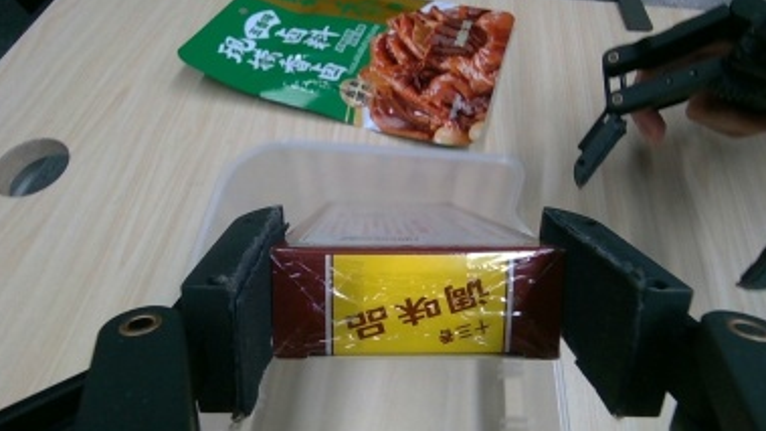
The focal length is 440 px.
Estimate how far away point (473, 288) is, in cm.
7.8
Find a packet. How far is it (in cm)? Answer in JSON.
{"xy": [374, 57], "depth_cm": 33.5}
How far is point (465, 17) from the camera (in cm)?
36.7
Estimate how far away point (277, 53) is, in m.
0.340
